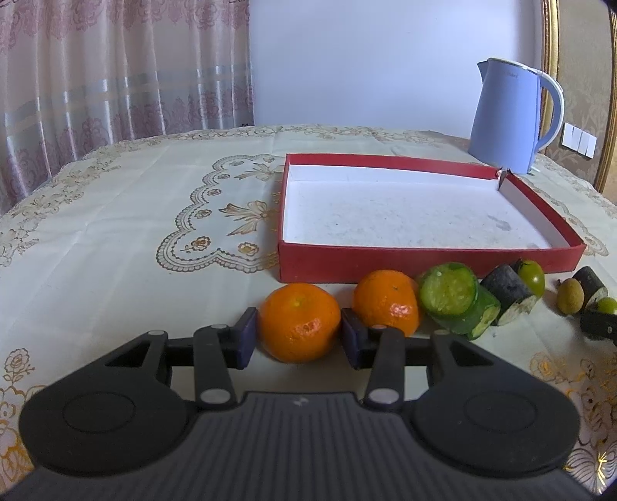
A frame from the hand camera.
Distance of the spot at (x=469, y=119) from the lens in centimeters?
96.0 cm
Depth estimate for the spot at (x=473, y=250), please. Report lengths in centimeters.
17.9 cm
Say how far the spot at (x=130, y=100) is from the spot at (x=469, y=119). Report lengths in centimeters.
129.6 cm
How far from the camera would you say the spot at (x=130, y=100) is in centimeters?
76.0 cm
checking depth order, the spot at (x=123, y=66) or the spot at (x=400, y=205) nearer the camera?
The spot at (x=400, y=205)
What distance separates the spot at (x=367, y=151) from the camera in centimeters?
47.2 cm
